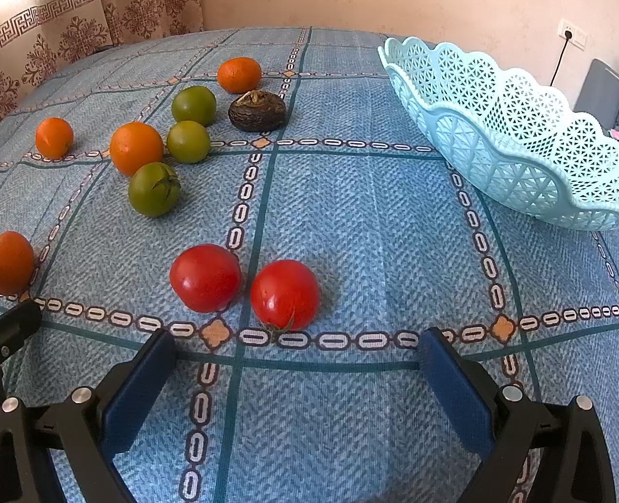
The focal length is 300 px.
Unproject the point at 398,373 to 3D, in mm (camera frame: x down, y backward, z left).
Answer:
(47, -104, -35)

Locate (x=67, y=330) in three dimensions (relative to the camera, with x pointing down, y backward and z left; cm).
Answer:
(3.9, -10.6, 11.8)

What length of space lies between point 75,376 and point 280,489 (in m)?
0.100

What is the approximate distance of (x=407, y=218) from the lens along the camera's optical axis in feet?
0.489

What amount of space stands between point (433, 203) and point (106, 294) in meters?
0.179

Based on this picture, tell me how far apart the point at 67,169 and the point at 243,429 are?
0.231 meters

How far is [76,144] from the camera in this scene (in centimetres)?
19.4

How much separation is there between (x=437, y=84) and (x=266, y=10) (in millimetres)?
1026

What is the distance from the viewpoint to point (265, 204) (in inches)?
6.11

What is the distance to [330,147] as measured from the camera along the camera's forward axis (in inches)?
7.28

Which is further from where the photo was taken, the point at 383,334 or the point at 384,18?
the point at 384,18

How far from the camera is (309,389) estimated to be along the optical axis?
10.3cm

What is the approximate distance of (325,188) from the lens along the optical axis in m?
0.163

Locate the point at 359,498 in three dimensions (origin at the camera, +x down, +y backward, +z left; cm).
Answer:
(8.5, -7.5, -1.9)

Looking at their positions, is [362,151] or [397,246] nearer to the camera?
[397,246]

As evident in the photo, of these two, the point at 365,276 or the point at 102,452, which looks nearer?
the point at 102,452

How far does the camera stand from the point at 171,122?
0.205 meters

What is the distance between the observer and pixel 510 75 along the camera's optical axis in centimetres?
19.6

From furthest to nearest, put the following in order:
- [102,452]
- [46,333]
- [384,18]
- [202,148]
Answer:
[384,18] > [202,148] > [46,333] > [102,452]

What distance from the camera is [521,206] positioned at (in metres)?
0.117

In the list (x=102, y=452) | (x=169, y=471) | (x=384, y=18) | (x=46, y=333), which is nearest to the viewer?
(x=102, y=452)

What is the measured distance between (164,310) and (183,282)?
25 mm
